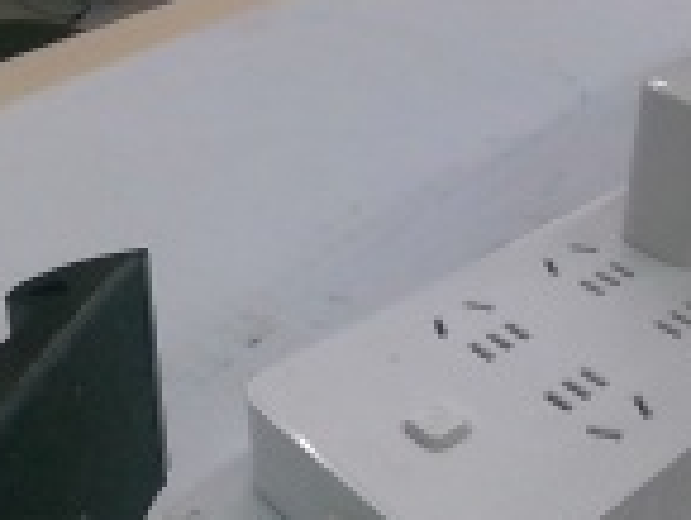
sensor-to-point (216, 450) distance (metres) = 0.272
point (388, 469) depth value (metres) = 0.220
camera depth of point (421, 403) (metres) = 0.239
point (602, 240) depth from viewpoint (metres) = 0.294
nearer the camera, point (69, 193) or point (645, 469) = point (645, 469)
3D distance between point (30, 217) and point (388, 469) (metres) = 0.211
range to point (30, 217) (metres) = 0.381
